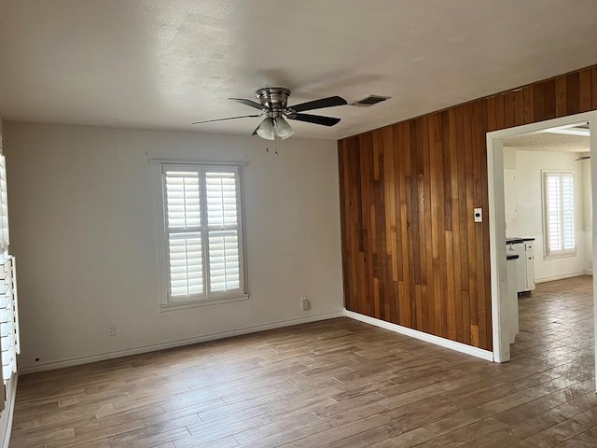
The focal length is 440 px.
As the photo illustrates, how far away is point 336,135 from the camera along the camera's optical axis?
5.72 meters

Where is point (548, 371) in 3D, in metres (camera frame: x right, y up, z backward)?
(2.17, -1.28, -3.79)

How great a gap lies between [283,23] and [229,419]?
264cm

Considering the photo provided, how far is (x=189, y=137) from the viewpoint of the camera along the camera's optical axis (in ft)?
16.6

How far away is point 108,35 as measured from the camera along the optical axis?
238 centimetres

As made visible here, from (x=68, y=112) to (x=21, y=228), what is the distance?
1257 millimetres

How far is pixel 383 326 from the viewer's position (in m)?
5.43

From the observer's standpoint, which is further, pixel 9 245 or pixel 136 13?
pixel 9 245

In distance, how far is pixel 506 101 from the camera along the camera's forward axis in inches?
152

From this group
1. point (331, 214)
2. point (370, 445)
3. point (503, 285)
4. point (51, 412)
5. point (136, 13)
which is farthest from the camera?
point (331, 214)

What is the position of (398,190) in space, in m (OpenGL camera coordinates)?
(1.17, 0.39, -5.10)

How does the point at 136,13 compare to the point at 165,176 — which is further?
the point at 165,176

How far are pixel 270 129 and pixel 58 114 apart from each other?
2.15 meters

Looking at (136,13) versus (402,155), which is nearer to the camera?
(136,13)

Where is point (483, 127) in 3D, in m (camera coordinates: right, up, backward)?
(1.72, 0.90, -4.06)

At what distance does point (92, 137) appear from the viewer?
4598mm

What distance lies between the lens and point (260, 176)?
5492 mm

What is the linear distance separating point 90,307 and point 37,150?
1672 millimetres

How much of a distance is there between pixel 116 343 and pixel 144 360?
406 millimetres

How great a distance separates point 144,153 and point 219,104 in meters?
1.41

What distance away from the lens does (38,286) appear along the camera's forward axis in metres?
4.36

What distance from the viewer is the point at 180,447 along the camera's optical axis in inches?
110

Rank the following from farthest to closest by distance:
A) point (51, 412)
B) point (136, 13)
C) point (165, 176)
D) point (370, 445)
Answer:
point (165, 176) → point (51, 412) → point (370, 445) → point (136, 13)
